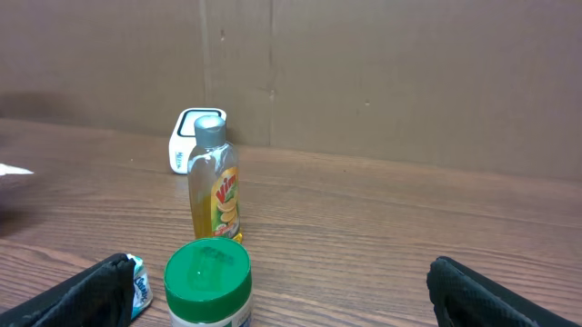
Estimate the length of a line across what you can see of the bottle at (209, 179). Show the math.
Actual size: about 5.1 cm
Endpoints: (188, 181), (237, 178)
Size in pixels = sqrt((237 - 188)^2 + (181 - 178)^2) = 49 px
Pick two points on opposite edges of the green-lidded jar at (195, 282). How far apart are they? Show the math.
Actual size: about 6.2 cm
Endpoints: (165, 282), (251, 282)
Size in pixels = 251 - 165 = 86 px
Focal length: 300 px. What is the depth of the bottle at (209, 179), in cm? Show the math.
Depth = focal length * actual size / size in pixels = 300 * 5.1 / 49 = 31.2 cm
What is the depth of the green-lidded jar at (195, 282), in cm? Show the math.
Depth = focal length * actual size / size in pixels = 300 * 6.2 / 86 = 21.6 cm
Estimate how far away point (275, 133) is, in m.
0.649
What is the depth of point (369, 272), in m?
0.334
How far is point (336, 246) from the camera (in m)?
0.371
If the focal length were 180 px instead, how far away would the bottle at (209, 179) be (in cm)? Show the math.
Depth = focal length * actual size / size in pixels = 180 * 5.1 / 49 = 18.7 cm
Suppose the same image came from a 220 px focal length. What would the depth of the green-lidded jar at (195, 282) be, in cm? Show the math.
Depth = focal length * actual size / size in pixels = 220 * 6.2 / 86 = 15.9 cm
